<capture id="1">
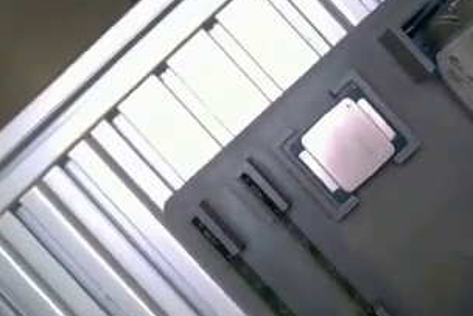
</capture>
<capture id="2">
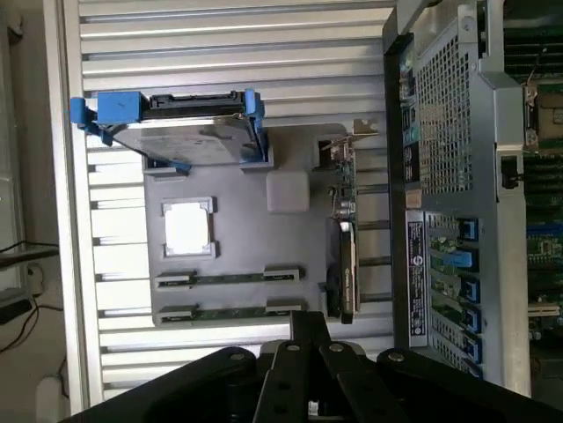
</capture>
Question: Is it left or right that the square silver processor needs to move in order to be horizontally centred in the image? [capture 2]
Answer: Right

